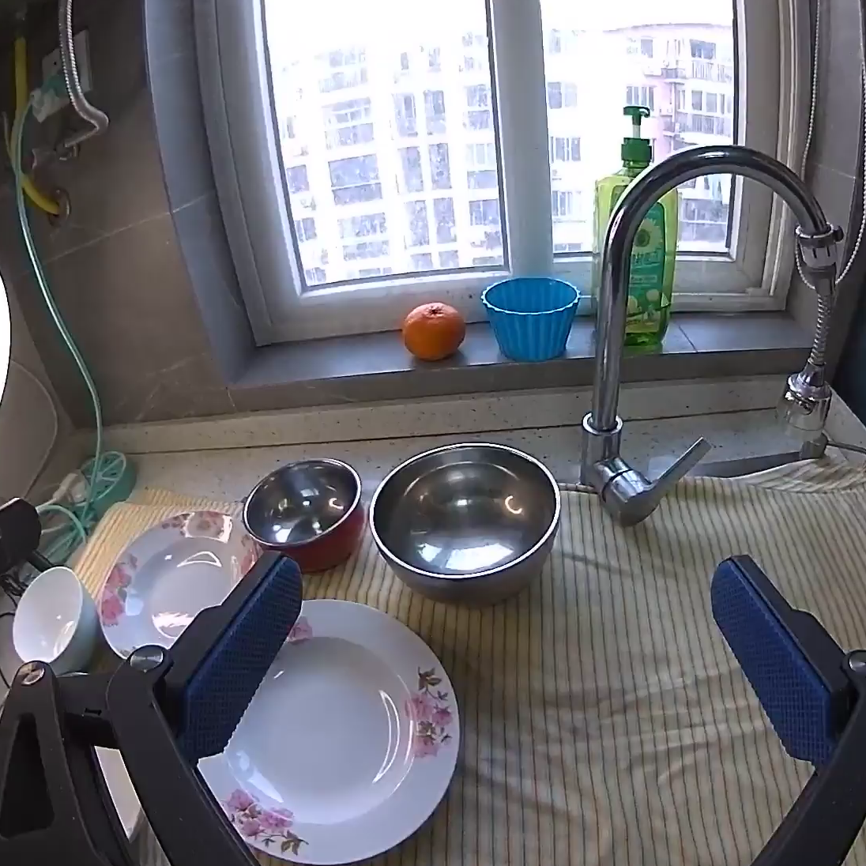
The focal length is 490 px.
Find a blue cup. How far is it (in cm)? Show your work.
Position in the image: (521, 331)
Edges: (489, 319), (573, 319)
Size in the image = 573 - 489 = 84 px
Real size ≈ 9.2 cm
Depth = focal length × real size / size in the image = 490 × 9.2 / 84 = 53.7 cm
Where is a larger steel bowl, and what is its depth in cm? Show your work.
Position in the image: (464, 520)
Edges: (370, 523), (558, 523)
Size in the image = 558 - 370 = 188 px
Real size ≈ 14.1 cm
Depth = focal length × real size / size in the image = 490 × 14.1 / 188 = 36.8 cm
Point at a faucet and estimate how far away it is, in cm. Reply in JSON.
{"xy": [622, 487], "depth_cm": 40.4}
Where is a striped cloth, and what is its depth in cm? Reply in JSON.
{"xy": [622, 755], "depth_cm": 25.8}
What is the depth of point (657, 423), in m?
0.588
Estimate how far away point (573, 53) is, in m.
0.480
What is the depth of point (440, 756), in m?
0.244
